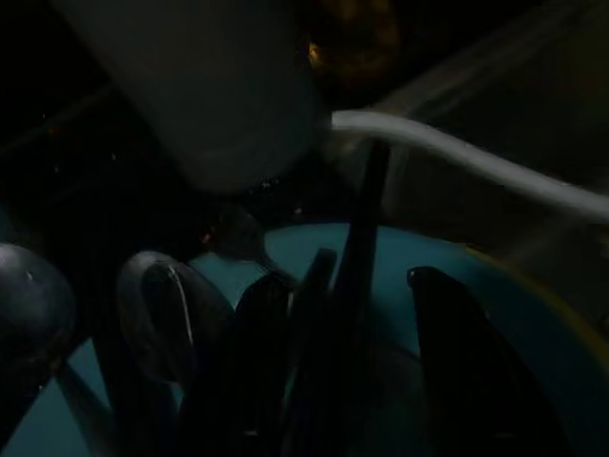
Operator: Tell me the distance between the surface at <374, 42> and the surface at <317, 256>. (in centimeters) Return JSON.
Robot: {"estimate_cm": 21.1}
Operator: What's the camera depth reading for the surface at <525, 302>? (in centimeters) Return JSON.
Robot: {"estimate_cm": 15.7}
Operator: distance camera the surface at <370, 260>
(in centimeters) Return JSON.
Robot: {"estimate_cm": 19.4}
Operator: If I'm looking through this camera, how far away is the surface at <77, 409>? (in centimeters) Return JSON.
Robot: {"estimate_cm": 19.2}
